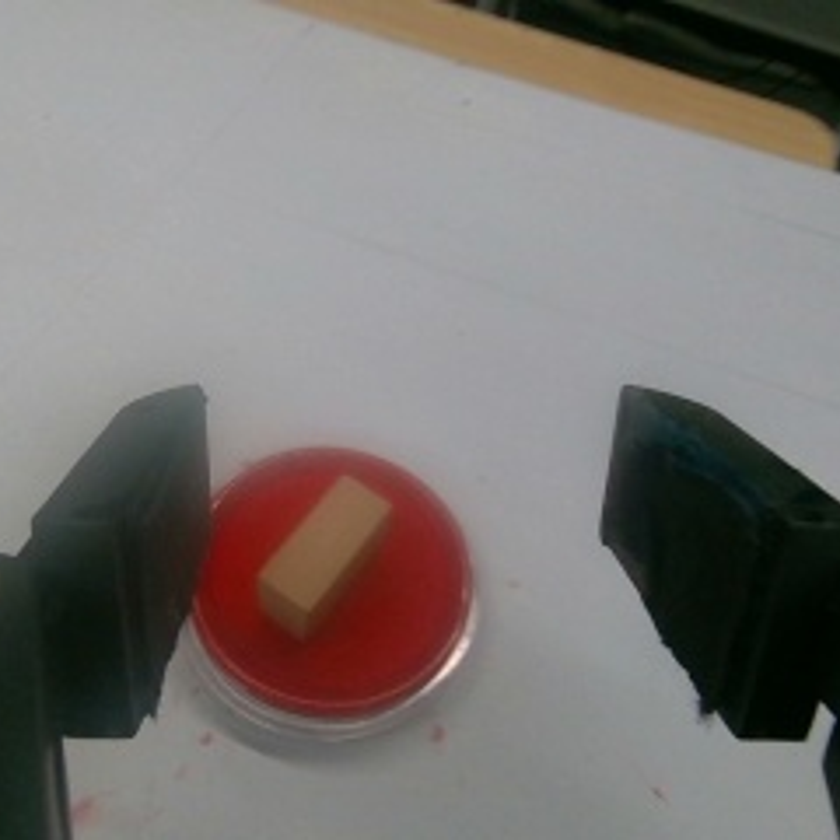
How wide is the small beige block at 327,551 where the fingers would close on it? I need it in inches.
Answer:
Around 0.7 inches, I'd say.
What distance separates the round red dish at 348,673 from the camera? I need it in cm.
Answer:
It's 18.3 centimeters away.
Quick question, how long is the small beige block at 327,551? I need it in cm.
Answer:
Around 3.8 centimeters, longest side.
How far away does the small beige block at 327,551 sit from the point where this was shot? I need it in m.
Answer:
About 0.177 meters from the camera.
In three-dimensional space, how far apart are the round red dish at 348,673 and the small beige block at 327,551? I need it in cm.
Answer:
About 3.2 centimeters.
